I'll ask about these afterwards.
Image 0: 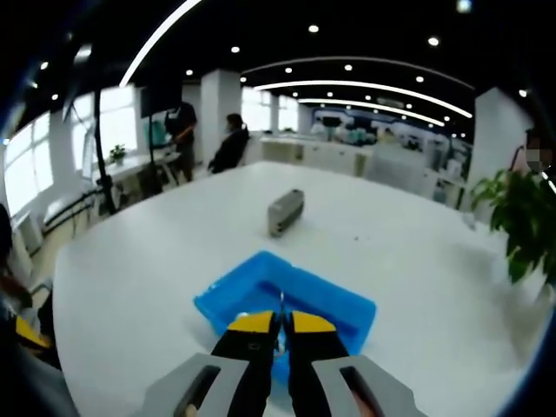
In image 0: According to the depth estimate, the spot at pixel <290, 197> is 0.39 meters from the camera.
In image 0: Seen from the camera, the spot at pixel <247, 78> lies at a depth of 3.72 meters.
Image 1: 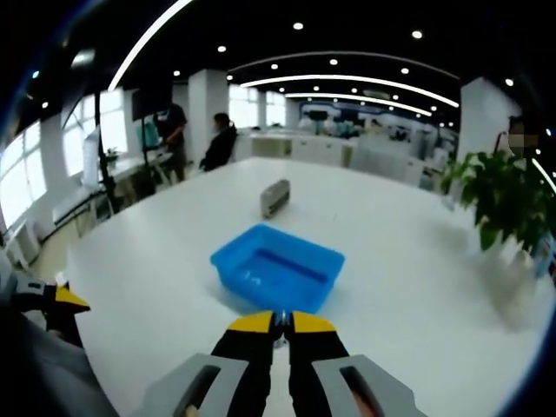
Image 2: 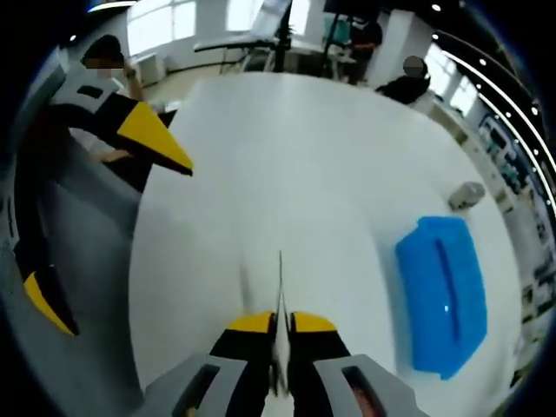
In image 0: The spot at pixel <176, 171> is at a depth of 2.07 meters.
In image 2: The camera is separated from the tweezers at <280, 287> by 0.15 meters.
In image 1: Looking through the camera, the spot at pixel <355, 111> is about 4.51 meters away.
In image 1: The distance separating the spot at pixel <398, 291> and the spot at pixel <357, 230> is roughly 0.19 meters.
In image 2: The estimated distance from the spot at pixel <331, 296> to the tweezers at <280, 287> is 0.05 meters.
